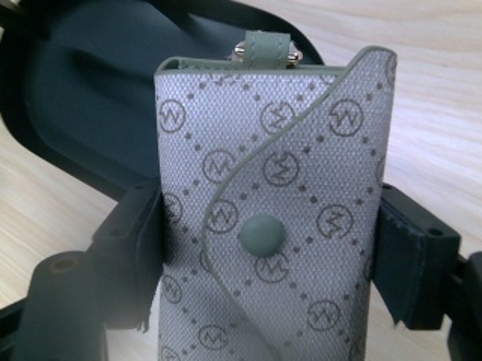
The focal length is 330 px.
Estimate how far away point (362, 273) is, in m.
0.079
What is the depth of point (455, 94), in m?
0.187
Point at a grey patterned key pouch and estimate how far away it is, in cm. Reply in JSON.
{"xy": [273, 128], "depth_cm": 7.4}
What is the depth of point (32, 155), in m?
0.301
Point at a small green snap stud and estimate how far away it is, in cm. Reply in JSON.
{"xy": [262, 233], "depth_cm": 7.6}
